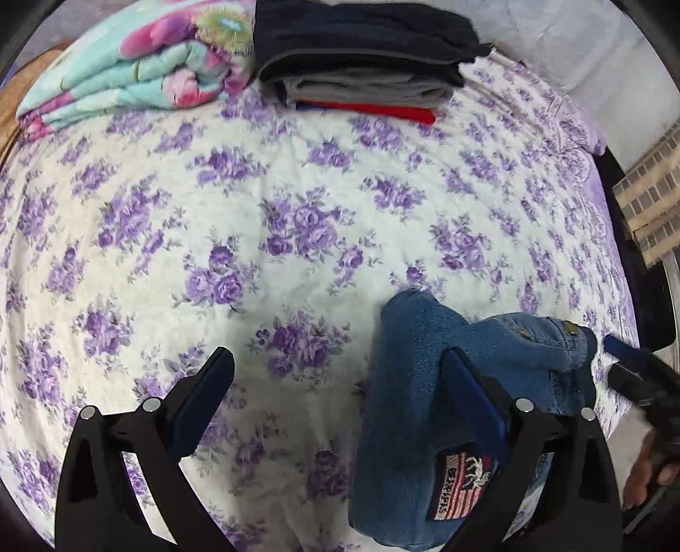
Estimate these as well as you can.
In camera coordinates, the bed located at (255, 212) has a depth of 19.3 centimeters.
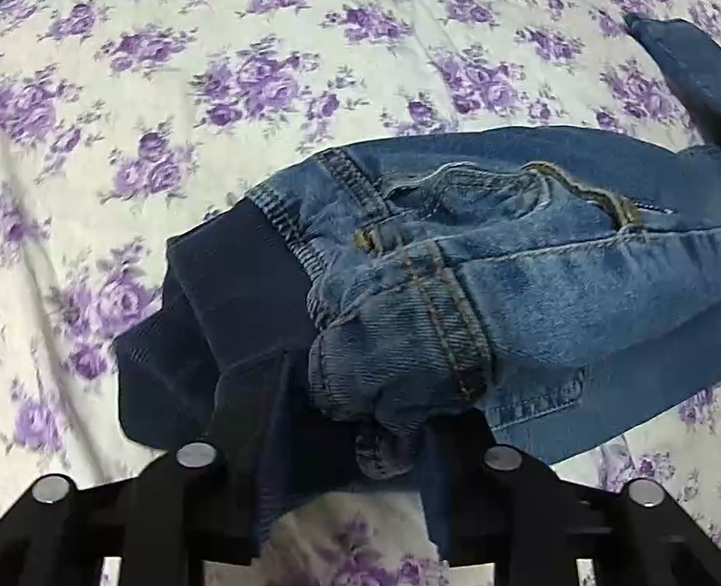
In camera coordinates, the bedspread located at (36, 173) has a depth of 22.7 centimeters.
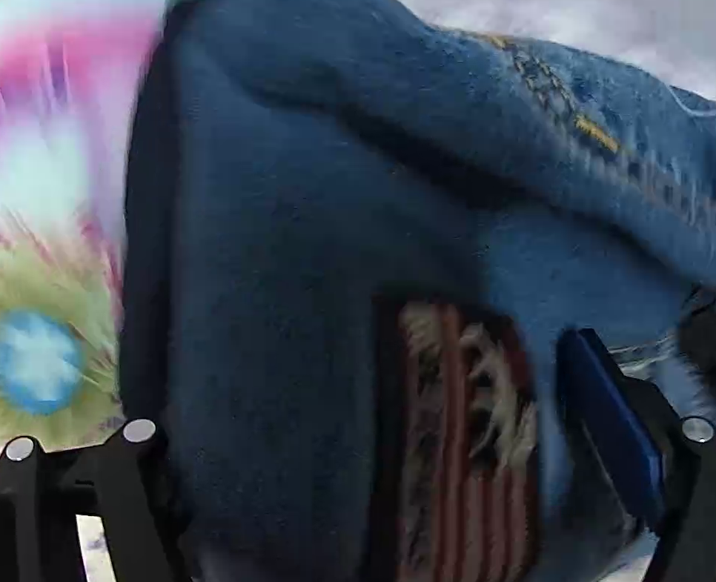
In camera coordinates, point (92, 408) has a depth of 13.6 centimeters.
